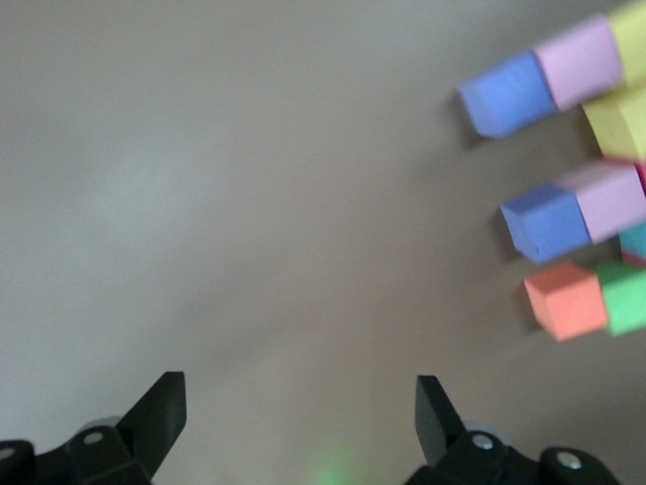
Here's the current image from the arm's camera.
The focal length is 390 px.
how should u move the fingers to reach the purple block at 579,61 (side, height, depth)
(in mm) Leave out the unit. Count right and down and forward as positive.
[251, -220, 225]

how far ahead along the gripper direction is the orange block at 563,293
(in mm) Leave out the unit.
282

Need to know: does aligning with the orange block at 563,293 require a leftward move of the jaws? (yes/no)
No.

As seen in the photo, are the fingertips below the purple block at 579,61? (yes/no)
Yes.

